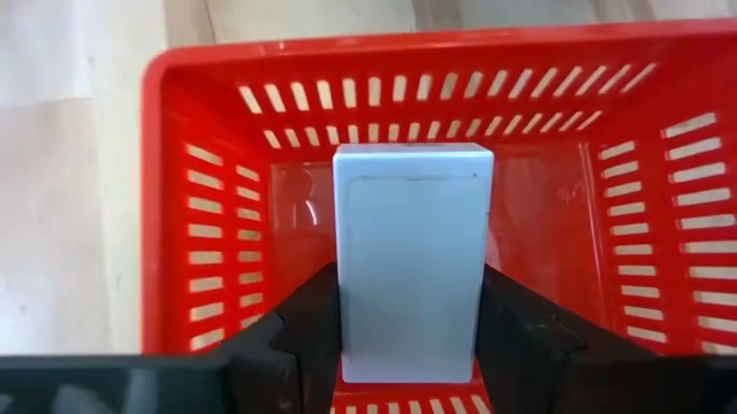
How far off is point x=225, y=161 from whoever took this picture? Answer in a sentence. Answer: The depth of point x=225, y=161 is 10.7 centimetres.
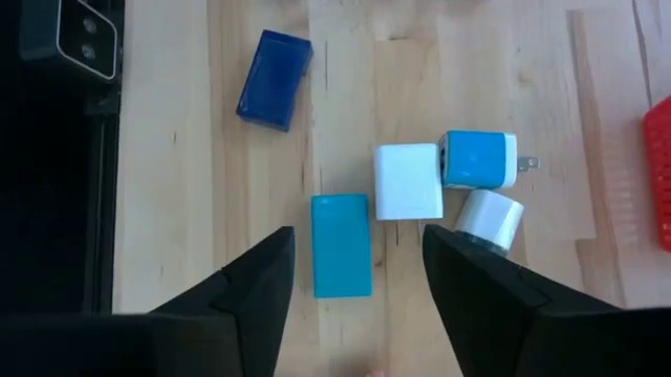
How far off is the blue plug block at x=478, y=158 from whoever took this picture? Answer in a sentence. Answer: The depth of the blue plug block at x=478, y=158 is 19.5 centimetres.
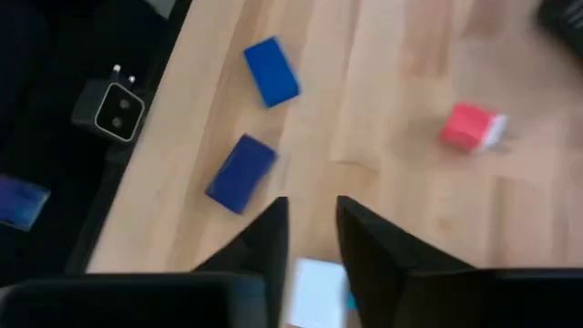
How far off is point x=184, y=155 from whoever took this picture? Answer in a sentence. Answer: The depth of point x=184, y=155 is 28.1 centimetres.
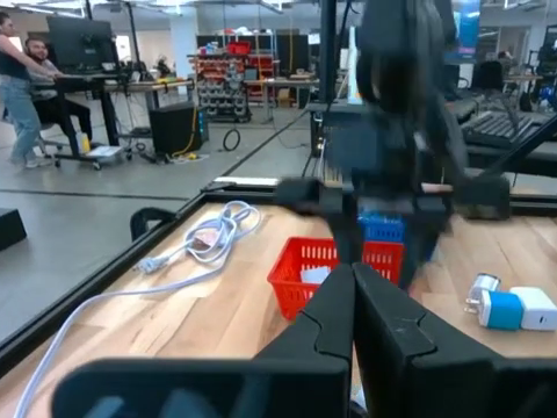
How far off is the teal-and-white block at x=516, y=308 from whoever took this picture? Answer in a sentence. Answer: The depth of the teal-and-white block at x=516, y=308 is 36.8 centimetres.
